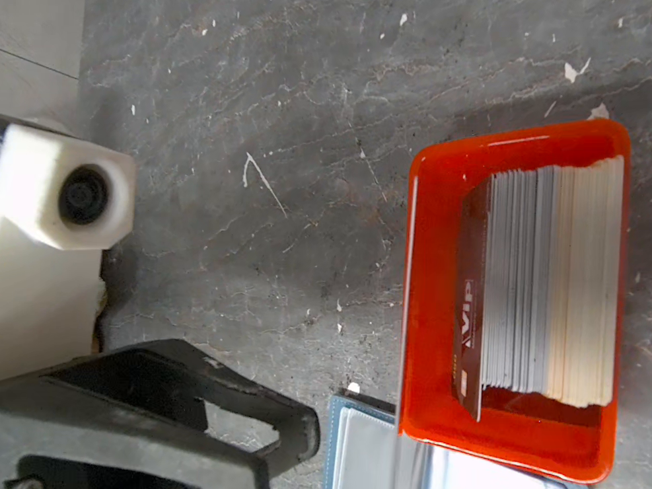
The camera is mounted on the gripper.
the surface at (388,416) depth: 25.3 cm
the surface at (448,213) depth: 22.9 cm
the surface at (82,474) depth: 13.6 cm
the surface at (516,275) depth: 17.3 cm
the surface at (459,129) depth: 24.8 cm
